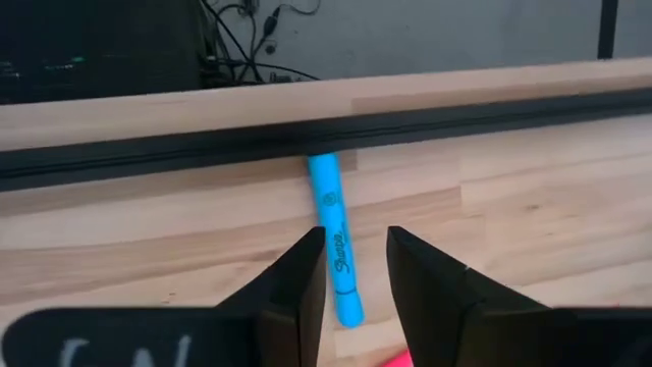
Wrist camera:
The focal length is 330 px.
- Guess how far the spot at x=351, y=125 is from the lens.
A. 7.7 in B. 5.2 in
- A.
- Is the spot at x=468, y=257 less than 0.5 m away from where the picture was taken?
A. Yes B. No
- A.
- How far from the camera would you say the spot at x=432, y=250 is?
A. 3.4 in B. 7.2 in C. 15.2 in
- A.
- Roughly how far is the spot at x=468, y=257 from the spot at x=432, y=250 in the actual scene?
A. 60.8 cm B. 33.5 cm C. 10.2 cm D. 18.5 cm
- D.
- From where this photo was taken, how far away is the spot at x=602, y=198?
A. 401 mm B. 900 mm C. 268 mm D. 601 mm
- C.
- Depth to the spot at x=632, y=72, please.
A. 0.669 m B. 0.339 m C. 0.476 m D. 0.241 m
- D.
